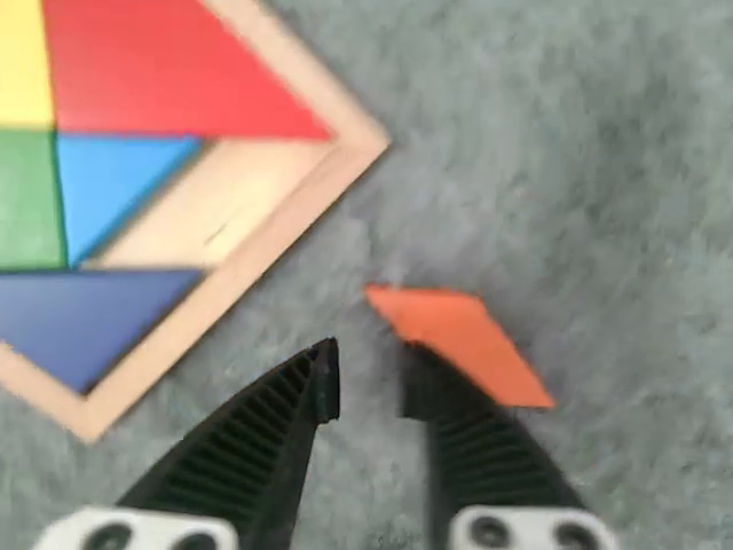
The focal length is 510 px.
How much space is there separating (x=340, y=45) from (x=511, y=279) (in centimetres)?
8.8

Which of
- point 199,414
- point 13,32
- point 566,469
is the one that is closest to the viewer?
point 13,32

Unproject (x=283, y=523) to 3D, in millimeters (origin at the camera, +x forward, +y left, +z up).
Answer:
(89, 16, -42)

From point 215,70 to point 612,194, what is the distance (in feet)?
0.415

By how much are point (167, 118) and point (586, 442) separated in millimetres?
170

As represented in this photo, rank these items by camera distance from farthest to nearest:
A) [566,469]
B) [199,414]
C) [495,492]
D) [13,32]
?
1. [566,469]
2. [199,414]
3. [13,32]
4. [495,492]

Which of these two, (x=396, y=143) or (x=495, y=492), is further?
(x=396, y=143)

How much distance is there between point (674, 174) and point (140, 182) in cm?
16.5

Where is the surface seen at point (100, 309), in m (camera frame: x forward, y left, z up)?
(0.140, 0.075, -0.009)

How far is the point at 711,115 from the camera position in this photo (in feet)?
0.560

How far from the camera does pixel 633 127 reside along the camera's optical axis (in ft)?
0.547

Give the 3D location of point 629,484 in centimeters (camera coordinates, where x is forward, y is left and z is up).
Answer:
(19.0, -9.2, -7.6)

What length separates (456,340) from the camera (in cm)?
16.0

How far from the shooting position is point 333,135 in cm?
14.2

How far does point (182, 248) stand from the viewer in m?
0.146

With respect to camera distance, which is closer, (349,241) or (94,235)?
(94,235)

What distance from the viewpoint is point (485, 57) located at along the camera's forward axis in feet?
0.508

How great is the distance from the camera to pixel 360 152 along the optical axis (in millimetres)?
145

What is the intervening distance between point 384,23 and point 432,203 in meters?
0.053

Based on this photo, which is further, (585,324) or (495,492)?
(585,324)

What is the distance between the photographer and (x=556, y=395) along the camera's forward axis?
17.8 centimetres

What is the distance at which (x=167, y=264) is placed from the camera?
14.7cm

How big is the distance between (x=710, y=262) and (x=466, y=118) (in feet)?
0.333
